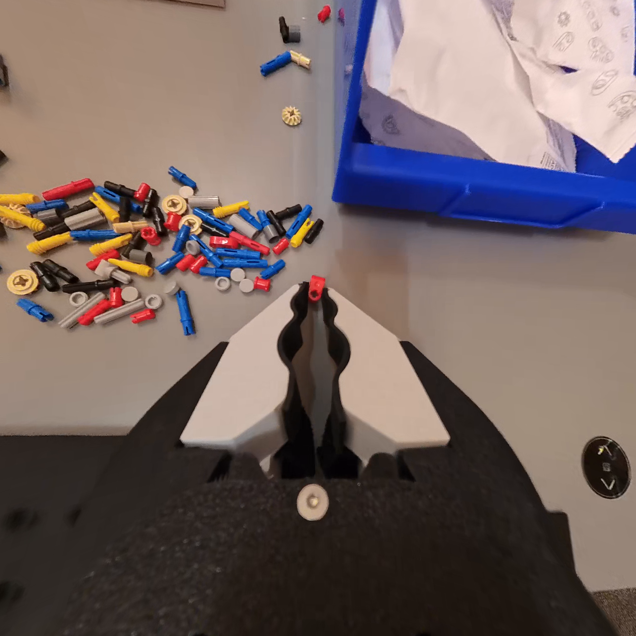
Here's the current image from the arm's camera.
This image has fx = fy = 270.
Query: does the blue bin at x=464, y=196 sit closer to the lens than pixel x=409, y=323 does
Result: yes
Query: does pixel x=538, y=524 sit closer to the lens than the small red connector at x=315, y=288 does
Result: yes
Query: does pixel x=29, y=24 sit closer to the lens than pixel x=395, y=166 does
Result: no
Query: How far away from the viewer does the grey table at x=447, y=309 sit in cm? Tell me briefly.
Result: The range from the camera to the grey table at x=447, y=309 is 16.8 cm.
